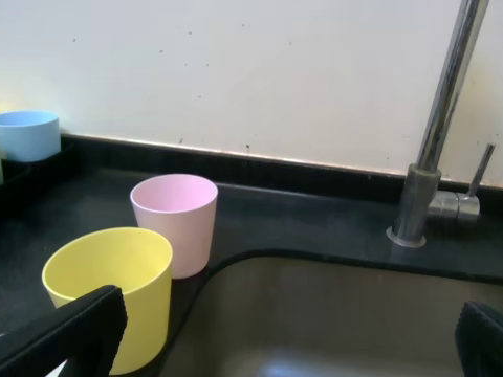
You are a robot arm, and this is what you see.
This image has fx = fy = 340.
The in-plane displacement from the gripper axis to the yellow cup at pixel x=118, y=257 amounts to 13.9 cm left and 9.8 cm down.
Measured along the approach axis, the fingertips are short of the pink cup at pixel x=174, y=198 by 24.6 cm.
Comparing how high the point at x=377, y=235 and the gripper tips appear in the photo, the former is higher.
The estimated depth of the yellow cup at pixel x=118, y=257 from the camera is 27.1 cm.
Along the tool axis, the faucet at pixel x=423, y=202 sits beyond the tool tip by 29.4 cm.
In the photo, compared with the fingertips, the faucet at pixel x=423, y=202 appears higher.
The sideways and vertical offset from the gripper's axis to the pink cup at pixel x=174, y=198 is 12.9 cm left and 10.3 cm down.
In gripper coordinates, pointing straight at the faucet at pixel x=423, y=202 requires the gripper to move down.
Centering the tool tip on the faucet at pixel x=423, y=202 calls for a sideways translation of 15.6 cm right.
